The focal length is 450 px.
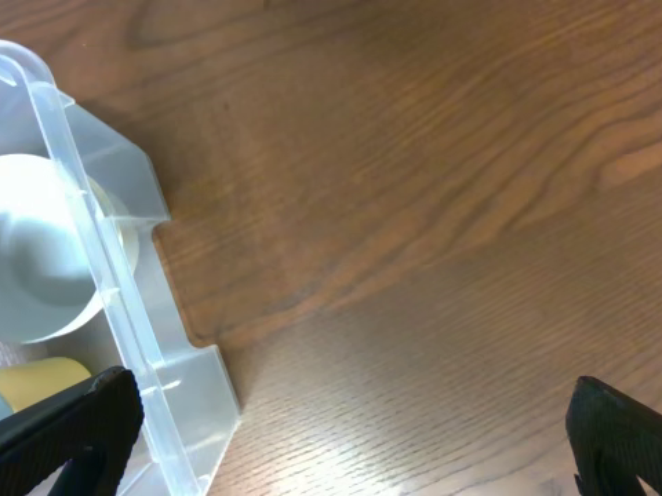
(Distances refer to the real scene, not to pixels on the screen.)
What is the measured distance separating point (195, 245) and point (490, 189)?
0.228 m

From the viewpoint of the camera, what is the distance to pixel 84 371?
0.347 m

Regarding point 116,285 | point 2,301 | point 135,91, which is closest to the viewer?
point 116,285

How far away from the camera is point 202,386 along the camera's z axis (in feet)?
0.976

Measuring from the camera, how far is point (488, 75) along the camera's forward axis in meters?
0.329

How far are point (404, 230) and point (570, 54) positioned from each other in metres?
0.180

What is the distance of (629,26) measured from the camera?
0.319m

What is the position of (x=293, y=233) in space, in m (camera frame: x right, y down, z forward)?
(-0.028, -0.011, 0.343)

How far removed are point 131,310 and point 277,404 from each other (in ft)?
0.520

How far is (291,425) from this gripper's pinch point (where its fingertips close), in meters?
0.269

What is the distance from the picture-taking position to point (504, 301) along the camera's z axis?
1.073 feet

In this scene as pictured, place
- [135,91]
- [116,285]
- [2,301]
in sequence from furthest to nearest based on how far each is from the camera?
[135,91]
[2,301]
[116,285]

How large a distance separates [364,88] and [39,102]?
210 mm

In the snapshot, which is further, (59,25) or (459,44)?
(59,25)

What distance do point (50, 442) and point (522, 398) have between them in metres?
0.324

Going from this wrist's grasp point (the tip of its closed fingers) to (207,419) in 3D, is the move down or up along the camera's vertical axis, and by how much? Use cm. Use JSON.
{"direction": "down", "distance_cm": 7.6}

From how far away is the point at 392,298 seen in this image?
33.5cm

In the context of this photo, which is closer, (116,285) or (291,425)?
(116,285)

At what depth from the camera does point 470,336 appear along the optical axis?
329 millimetres

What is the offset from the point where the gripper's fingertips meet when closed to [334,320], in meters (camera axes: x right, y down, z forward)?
(0.000, 0.020, 0.244)

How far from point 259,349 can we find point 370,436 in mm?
106

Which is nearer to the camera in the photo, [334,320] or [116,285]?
[116,285]

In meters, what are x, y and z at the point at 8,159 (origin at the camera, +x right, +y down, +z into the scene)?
(-0.202, -0.056, 0.286)

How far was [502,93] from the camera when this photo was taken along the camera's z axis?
12.90 inches

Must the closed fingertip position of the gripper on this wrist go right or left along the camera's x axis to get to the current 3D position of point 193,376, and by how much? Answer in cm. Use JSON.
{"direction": "left", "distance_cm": 9.1}

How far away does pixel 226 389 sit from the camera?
341 mm

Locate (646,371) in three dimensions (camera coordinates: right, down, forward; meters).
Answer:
(0.231, 0.091, 0.317)
